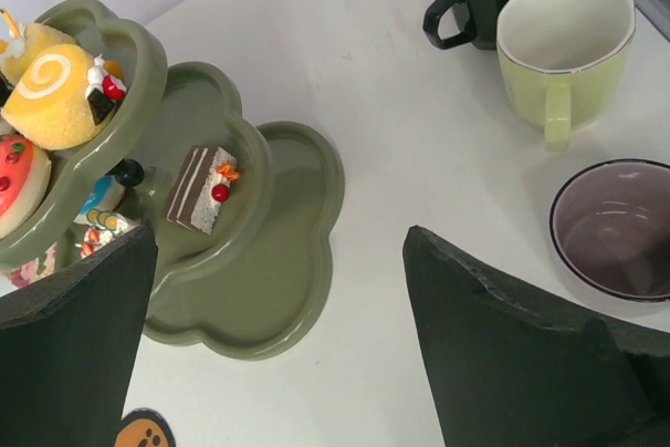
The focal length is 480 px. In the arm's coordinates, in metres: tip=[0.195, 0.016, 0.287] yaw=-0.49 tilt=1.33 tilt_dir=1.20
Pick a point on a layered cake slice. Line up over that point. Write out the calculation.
Layered cake slice: pixel (207, 175)
Spot straight below the gripper: (435, 331)
Offset right in the picture ≈ -0.127 m
Offset up in the picture ≈ 0.104 m
Picture right, in the arm's axes = (cos(yaw), sin(yaw)) = (cos(-0.49), sin(-0.49)) = (0.882, -0.471)
Picture up, in the arm's axes = (-sin(yaw), cos(yaw)) = (0.471, 0.882)
Move = offset right × picture right + offset up × picture up = -0.127 × (0.882, -0.471) + 0.104 × (0.471, 0.882) = (-0.063, 0.152) m
New position = tip + move = (0.195, 0.016) + (-0.063, 0.152) = (0.132, 0.168) m
Distance to move = √((-0.063)² + 0.152²) = 0.165 m
Already lined up (within 0.02 m)? 0.165 ≥ 0.02, so no
